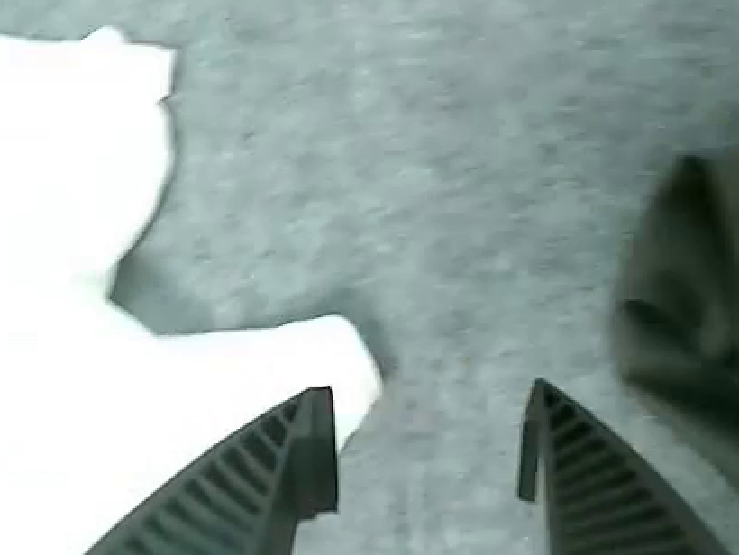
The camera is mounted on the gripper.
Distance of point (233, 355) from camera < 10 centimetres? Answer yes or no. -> No
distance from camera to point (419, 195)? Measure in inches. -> 10.8 inches
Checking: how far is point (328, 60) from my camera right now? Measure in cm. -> 28.3 centimetres
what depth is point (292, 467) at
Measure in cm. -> 11.7 centimetres
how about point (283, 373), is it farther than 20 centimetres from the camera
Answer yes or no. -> Yes
